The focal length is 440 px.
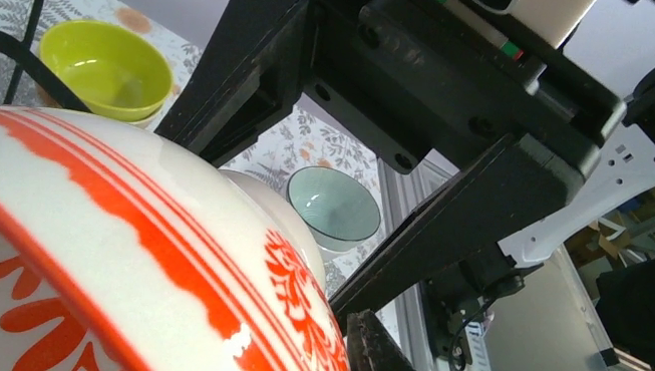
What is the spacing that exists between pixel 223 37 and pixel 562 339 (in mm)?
885

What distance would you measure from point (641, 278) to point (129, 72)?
1.936 metres

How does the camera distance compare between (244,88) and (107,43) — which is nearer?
(244,88)

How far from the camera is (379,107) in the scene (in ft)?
0.490

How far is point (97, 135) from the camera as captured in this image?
0.073m

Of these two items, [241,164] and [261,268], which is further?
[241,164]

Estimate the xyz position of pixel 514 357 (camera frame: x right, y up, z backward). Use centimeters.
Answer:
(28.1, -25.9, -66.7)

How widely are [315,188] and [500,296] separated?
0.880 feet

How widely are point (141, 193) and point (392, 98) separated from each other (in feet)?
0.316

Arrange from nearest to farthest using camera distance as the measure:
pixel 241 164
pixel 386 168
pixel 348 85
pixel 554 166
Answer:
pixel 554 166 < pixel 348 85 < pixel 241 164 < pixel 386 168

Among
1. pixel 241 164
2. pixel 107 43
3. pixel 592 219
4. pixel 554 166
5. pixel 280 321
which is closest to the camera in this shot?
pixel 280 321

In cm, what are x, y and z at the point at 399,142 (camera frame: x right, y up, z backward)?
(2.4, 1.5, -14.8)

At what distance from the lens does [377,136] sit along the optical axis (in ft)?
0.504

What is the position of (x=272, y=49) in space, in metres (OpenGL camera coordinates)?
(-0.015, 0.037, -0.116)

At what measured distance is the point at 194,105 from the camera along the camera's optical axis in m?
0.112

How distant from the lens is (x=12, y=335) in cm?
11.0

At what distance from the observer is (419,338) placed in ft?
1.802

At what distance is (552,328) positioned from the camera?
80.2 cm

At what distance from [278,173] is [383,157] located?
41.9cm

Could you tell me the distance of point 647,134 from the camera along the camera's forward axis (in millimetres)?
383

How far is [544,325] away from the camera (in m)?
0.790

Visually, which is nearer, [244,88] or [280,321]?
[280,321]
